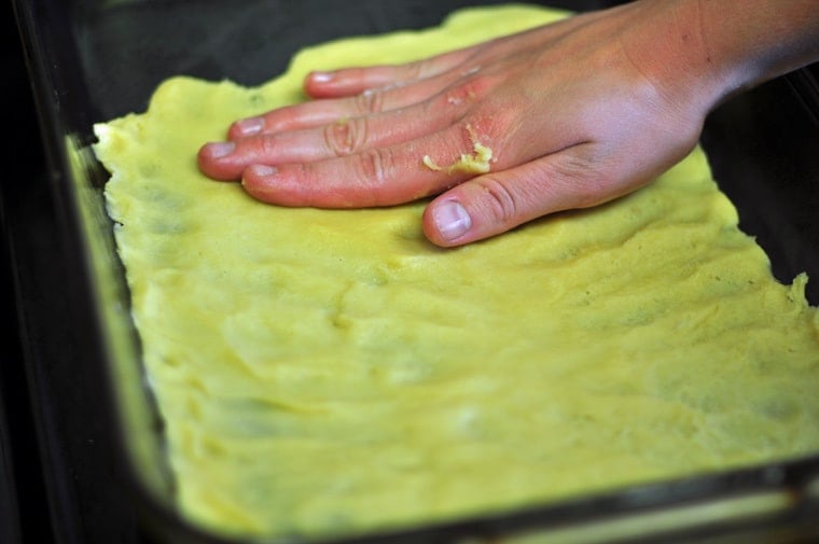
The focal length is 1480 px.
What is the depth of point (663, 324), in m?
0.417
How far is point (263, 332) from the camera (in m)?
0.407
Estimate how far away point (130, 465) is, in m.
0.337
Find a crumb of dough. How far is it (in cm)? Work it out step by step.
Pixel: (466, 159)
Opposite edges: (427, 167), (491, 152)
Size in pixels = √((491 - 427)² + (167 - 152)²) = 66 px
Real size ≈ 2.0 cm
Distance = focal length × real size / size in pixels = 1480 × 2.0 / 66 = 44.8 cm
